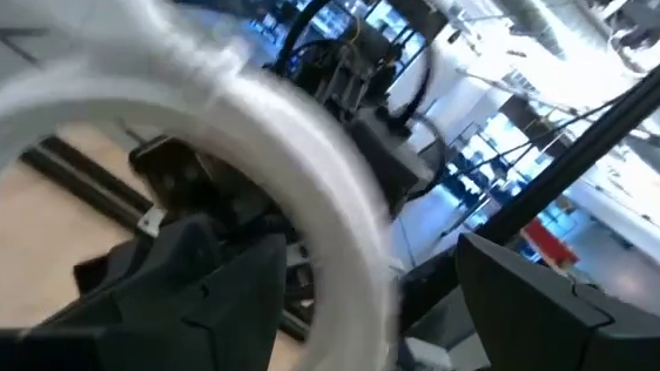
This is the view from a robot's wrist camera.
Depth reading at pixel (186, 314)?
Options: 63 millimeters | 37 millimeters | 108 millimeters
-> 63 millimeters
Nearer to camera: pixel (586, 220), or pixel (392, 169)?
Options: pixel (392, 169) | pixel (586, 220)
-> pixel (392, 169)
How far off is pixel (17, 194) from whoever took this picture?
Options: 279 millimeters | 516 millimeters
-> 516 millimeters
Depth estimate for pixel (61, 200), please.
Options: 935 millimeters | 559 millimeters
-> 559 millimeters
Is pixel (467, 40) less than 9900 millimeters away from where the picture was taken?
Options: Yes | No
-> Yes
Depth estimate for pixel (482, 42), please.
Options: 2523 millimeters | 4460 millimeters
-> 4460 millimeters
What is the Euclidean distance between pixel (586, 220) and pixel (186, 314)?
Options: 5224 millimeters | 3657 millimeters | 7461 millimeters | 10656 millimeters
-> 5224 millimeters
